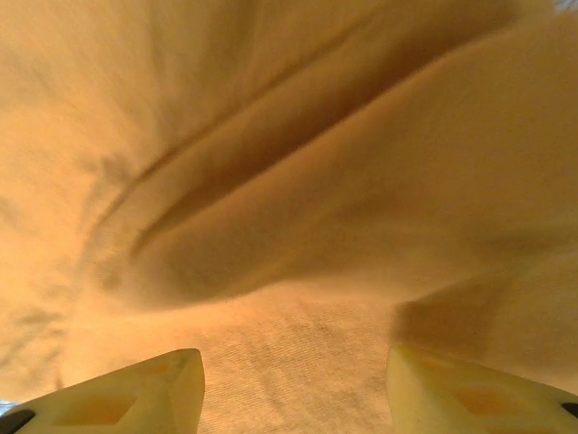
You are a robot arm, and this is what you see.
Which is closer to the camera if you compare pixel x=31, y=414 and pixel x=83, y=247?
pixel x=31, y=414
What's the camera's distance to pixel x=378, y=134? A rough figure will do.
8 centimetres
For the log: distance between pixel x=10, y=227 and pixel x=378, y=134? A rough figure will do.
13 centimetres
